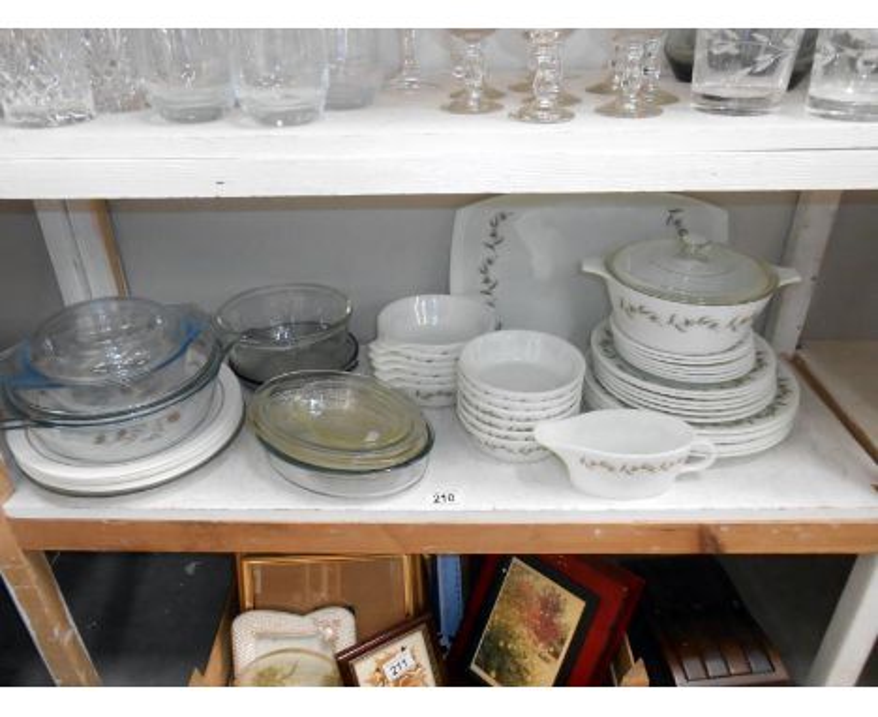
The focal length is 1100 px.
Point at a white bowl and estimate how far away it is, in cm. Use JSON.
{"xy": [522, 365], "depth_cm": 128.1}
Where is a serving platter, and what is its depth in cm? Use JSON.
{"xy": [554, 252], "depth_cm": 136.5}
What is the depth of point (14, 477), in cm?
121.9
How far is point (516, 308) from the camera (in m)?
1.393
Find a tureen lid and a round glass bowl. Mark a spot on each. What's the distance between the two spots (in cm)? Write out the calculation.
Tureen lid: pixel (693, 271), depth ≈ 119.5 cm
Round glass bowl: pixel (342, 434), depth ≈ 123.5 cm
Offset in the image plane ≈ 42.4 cm
Depth offset = 123.5 - 119.5 = 4.0 cm
Total distance = √(offset in the image plane² + depth offset²) = √(42.4² + 4.0²) = 42.6 cm
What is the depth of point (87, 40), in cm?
109.2
